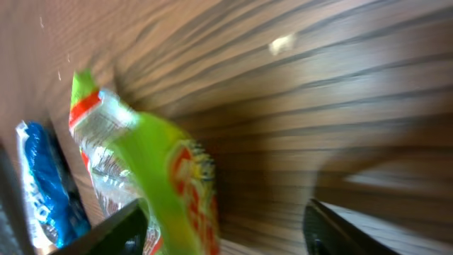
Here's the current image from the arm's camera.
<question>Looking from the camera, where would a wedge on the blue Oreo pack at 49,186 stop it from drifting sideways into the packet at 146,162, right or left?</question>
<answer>right</answer>
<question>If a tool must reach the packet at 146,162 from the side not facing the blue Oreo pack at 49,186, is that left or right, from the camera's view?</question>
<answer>right</answer>
